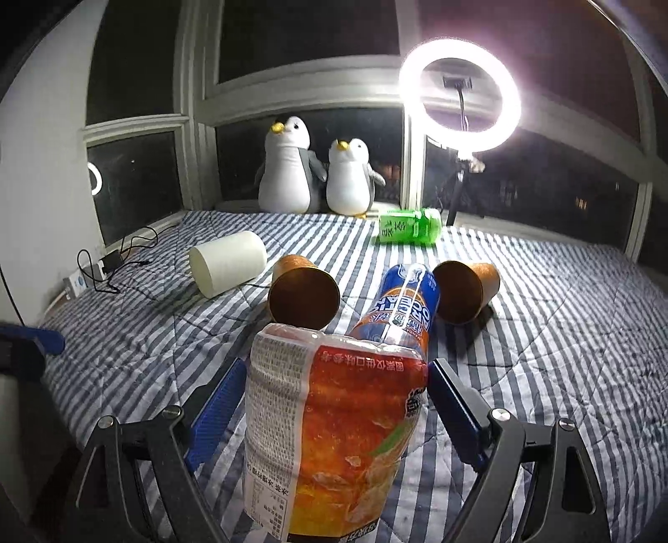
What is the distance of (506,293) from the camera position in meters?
0.321

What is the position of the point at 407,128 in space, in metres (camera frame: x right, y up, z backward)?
(0.184, 0.413, -0.552)

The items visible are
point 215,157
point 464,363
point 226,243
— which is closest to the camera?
point 464,363

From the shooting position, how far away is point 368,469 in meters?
0.080

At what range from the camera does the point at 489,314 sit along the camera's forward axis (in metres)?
0.281

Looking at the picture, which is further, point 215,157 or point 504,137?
point 215,157

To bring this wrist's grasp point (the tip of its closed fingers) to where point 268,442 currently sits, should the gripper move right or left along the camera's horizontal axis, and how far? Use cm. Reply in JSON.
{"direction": "left", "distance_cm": 2.7}

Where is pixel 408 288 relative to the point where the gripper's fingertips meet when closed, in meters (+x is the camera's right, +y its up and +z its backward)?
(0.064, 0.037, -0.095)

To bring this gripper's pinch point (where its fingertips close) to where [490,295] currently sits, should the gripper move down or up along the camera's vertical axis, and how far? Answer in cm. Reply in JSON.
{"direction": "up", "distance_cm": 3.0}

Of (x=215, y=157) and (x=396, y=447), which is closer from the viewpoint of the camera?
(x=396, y=447)

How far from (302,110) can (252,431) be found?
0.780 meters

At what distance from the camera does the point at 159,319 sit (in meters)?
0.279

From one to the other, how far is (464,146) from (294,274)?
49.4 cm

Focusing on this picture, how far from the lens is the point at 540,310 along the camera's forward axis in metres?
0.279

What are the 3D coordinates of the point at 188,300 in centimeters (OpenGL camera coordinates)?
(-20.5, -1.5, -31.8)

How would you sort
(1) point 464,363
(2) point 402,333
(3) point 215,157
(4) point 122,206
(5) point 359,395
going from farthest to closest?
(3) point 215,157 > (4) point 122,206 > (1) point 464,363 > (2) point 402,333 > (5) point 359,395

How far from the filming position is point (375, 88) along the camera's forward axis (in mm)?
497

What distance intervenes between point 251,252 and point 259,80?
606mm

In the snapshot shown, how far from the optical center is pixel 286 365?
88 millimetres

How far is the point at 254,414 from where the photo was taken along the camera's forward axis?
3.49 inches

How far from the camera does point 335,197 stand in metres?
0.627

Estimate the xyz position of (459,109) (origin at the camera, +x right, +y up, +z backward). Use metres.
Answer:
(0.299, 0.435, -0.456)

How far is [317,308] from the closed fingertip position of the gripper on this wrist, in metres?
0.138

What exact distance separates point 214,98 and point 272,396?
0.911 metres

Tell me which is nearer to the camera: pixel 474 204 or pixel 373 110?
pixel 373 110

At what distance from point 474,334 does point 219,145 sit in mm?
937

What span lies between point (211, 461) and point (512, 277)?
466mm
